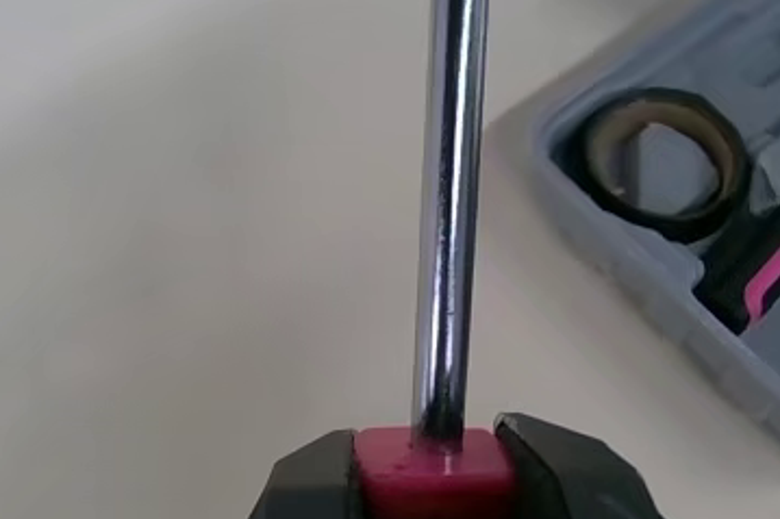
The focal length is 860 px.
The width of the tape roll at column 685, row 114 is 4.2 cm.
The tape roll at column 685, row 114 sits 21.7 cm from the camera.
